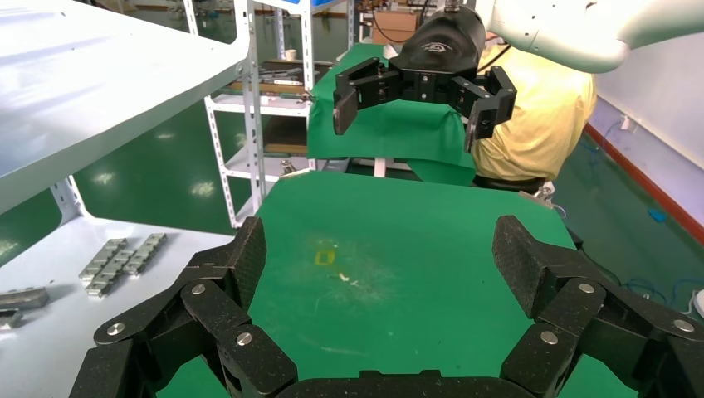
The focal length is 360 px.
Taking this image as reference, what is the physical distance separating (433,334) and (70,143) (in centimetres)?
44.2

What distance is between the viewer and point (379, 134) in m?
1.353

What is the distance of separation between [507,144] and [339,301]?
1.048m

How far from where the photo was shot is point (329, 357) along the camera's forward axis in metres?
0.438

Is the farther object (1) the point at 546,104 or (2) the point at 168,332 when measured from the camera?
(1) the point at 546,104

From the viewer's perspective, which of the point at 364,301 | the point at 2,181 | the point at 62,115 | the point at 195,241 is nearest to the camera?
the point at 2,181

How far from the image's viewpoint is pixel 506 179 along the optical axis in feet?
4.634

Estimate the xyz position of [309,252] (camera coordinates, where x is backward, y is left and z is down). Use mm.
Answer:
(-594, 72, 81)

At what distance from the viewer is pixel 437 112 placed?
127.5 centimetres

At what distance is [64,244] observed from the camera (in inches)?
28.41

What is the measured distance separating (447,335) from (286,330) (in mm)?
212

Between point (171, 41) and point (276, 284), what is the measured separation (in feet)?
1.252

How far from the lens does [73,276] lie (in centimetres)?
65.3

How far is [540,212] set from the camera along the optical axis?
0.727m

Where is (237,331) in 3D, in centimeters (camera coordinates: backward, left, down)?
(-9.0, 2.9, 3.2)

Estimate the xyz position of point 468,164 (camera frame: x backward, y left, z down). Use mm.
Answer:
(-1317, -422, -142)

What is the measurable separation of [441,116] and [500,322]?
923mm

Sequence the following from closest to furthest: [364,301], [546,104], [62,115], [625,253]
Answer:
1. [62,115]
2. [364,301]
3. [546,104]
4. [625,253]

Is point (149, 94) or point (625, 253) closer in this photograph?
point (149, 94)

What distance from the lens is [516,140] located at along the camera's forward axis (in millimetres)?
1292

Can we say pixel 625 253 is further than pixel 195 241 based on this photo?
Yes

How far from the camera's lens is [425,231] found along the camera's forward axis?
2.157 ft

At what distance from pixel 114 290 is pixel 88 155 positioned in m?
0.444
